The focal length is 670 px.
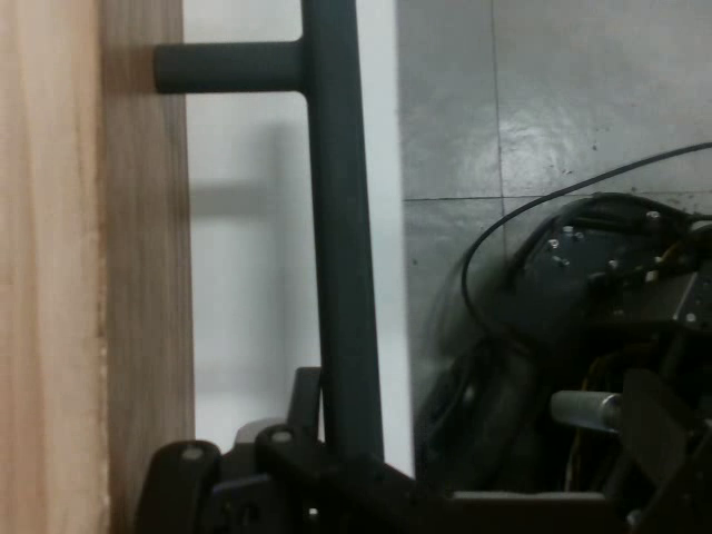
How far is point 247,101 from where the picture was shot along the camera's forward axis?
10.42 inches

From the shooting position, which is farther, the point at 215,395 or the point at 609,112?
the point at 609,112

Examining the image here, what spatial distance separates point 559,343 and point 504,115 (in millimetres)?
291

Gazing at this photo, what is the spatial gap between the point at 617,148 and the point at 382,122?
0.666 meters

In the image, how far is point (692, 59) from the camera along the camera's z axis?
86.4cm

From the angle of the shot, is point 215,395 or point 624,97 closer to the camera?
point 215,395

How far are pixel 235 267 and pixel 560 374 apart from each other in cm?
57.4

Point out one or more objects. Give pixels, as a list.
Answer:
- handle [339, 257]

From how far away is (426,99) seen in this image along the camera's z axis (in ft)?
2.723

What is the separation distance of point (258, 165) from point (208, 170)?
1.9cm

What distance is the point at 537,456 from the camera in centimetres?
73.7

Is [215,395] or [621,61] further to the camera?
[621,61]

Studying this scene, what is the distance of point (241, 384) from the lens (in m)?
0.253

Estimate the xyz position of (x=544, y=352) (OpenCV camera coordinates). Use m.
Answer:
(0.209, 0.096, 0.751)

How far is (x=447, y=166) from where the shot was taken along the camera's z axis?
82.2 cm

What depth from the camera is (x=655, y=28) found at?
0.867 m

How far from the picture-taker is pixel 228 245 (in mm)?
258

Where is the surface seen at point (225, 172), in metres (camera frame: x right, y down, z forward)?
(-0.051, -0.036, 0.261)
